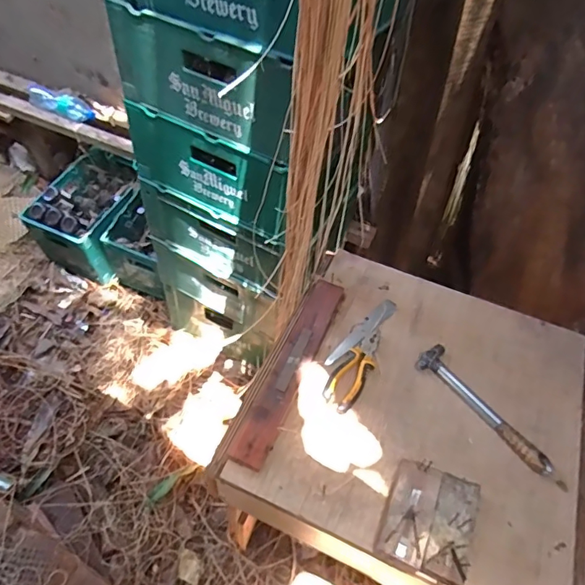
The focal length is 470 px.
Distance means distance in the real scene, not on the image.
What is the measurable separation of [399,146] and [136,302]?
104.7 cm

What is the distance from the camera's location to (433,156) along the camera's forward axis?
39.99 inches

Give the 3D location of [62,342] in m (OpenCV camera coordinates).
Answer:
(-0.771, 0.167, 1.580)

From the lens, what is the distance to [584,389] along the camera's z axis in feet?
2.498

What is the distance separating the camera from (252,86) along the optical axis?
2.677ft

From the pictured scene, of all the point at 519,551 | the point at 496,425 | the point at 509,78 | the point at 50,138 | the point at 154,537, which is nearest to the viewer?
the point at 519,551

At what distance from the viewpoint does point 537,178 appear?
0.877 metres

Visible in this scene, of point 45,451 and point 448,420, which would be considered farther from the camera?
point 45,451

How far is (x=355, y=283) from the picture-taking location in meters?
0.861

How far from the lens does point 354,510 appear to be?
0.622m

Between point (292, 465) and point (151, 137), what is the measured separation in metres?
0.748

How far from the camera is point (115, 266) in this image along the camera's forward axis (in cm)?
165.6

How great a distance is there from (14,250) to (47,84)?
2.130 feet

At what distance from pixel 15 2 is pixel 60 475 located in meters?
1.549

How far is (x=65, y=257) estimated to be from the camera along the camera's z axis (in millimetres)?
1735

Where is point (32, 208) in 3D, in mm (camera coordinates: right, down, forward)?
(-873, -283, 1579)

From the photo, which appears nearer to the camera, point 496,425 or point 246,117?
point 496,425

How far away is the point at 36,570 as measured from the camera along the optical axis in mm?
1008

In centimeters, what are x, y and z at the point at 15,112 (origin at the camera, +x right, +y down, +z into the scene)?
(-103.8, -67.2, 176.0)

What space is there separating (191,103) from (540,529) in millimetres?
901

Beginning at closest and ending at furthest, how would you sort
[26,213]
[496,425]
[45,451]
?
[496,425] → [45,451] → [26,213]

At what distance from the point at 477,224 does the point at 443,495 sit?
2.027 feet

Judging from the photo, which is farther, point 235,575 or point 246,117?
point 235,575
